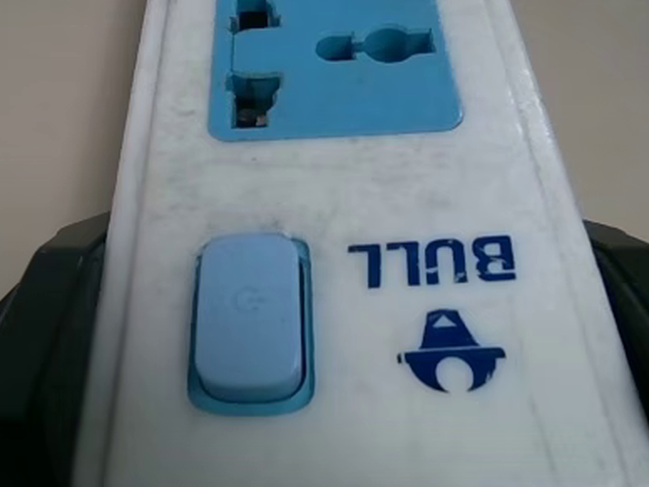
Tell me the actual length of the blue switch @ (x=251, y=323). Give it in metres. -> 0.02 m
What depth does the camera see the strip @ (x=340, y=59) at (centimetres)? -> 10 cm
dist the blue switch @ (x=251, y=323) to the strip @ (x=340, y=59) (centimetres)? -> 4 cm
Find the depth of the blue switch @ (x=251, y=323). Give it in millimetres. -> 66 mm
